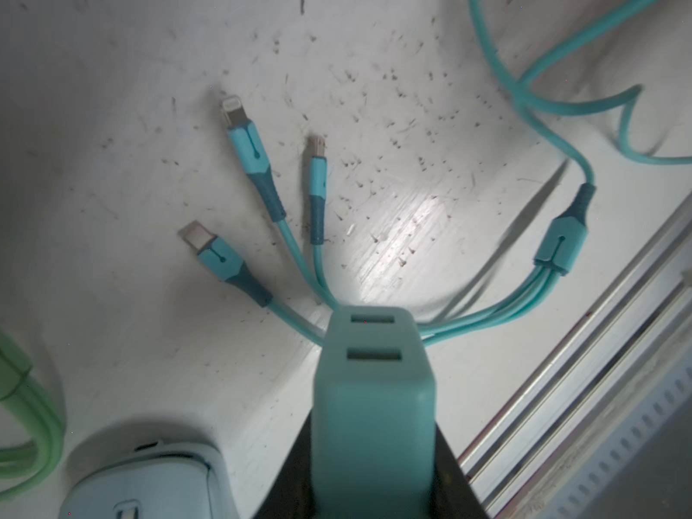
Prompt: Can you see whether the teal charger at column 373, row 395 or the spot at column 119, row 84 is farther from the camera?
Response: spot at column 119, row 84

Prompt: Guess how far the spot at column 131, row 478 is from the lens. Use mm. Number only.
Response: 120

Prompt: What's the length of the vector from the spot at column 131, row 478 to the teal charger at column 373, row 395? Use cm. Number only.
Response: 11.9

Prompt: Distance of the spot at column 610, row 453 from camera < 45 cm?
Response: Yes.

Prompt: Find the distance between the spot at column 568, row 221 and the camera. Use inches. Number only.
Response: 4.8

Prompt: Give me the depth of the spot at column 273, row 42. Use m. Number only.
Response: 0.104

